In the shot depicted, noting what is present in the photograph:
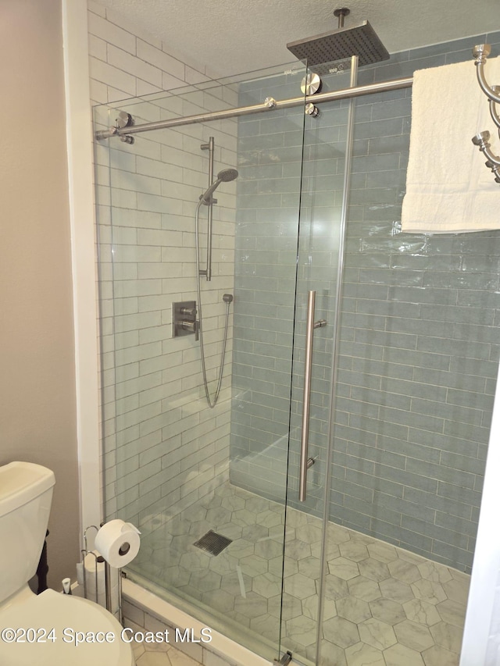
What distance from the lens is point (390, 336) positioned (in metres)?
2.27

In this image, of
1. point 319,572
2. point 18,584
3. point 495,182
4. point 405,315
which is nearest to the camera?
point 495,182

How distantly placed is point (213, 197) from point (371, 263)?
96 centimetres

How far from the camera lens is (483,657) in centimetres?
71

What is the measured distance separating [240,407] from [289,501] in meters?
0.41

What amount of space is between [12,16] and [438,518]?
2.82 m

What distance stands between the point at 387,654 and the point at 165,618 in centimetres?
93

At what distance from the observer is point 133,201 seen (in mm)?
1937

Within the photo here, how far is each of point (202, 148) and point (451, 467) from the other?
75.4 inches

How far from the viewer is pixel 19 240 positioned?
1.59 meters

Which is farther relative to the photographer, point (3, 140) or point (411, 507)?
point (411, 507)

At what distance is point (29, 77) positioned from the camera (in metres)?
1.55

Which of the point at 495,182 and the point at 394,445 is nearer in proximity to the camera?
the point at 495,182

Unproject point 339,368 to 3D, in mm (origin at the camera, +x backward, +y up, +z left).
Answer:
(-2438, -204, -508)

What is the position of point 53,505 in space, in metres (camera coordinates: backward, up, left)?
(-1.85, -0.74, 0.85)

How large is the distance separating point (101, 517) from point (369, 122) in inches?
92.7

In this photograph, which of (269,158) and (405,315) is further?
(405,315)

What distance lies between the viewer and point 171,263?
189 cm

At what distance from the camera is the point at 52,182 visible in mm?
1688

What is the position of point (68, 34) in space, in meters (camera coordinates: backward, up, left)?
(-1.64, 1.14, 0.69)

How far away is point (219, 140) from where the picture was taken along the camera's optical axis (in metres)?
1.69

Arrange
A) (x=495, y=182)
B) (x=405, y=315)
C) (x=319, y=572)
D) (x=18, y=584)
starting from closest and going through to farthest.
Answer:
1. (x=495, y=182)
2. (x=18, y=584)
3. (x=319, y=572)
4. (x=405, y=315)

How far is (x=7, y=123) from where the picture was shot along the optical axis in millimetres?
1509
